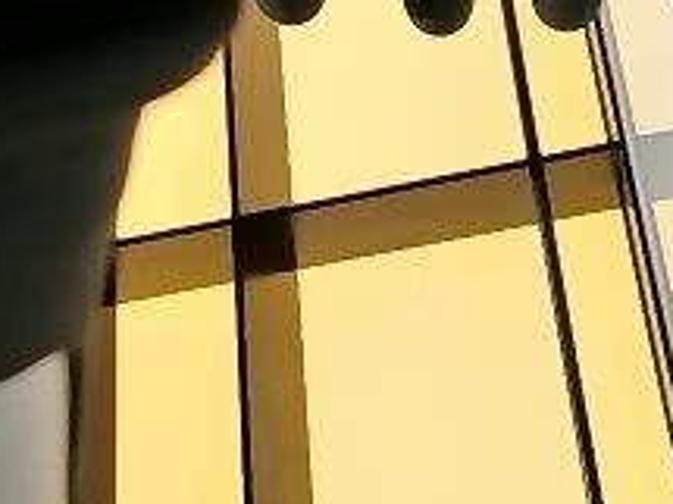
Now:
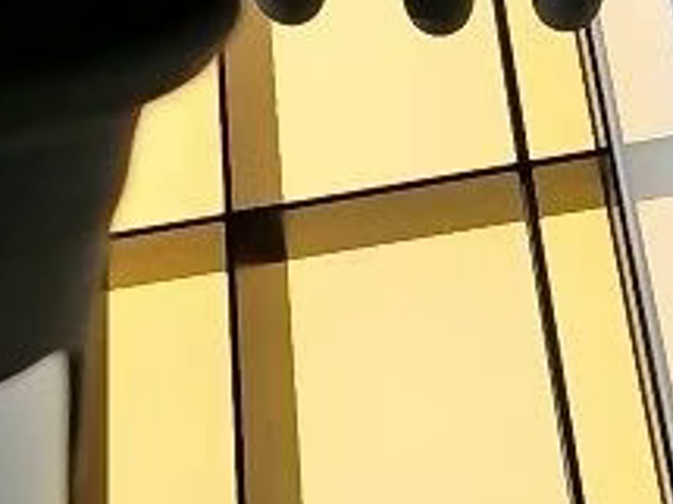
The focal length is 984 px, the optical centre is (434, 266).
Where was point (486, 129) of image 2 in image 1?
[495, 127]
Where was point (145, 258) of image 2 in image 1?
[152, 269]
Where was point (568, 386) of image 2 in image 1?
[585, 391]
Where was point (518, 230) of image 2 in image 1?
[530, 232]
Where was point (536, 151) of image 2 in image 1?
[548, 147]
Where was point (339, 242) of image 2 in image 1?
[350, 248]
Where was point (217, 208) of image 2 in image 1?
[224, 211]
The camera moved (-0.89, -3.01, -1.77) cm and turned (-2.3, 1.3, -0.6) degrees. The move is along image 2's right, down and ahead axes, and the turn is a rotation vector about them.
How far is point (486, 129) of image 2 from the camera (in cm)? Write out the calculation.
Same point in image 1: (495, 127)
Lens distortion: small
Without the rotation = (495, 127) rotated by (2.3, -1.3, 0.6) degrees = (475, 87)
Disparity in y = 87 - 129 = -42 px
Pixels from centre = 87 - 266 = -179 px
Depth = (focal length * move down - pixels from centre * move ahead) / disparity = (984 * (-3.01) - (-179) * (-1.77)) / (-42) = (-2961.84 - 316.83) / (-42) = -3278.67 / (-42) = 78.1 cm
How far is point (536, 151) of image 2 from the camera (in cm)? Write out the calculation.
Same point in image 1: (548, 147)
Lens distortion: small
Without the rotation = (548, 147) rotated by (2.3, -1.3, 0.6) degrees = (527, 108)
Disparity in y = 108 - 151 = -43 px
Pixels from centre = 108 - 266 = -158 px
Depth = (focal length * move down - pixels from centre * move ahead) / disparity = (984 * (-3.01) - (-158) * (-1.77)) / (-43) = (-2961.84 - 279.66) / (-43) = -3241.5 / (-43) = 75.4 cm
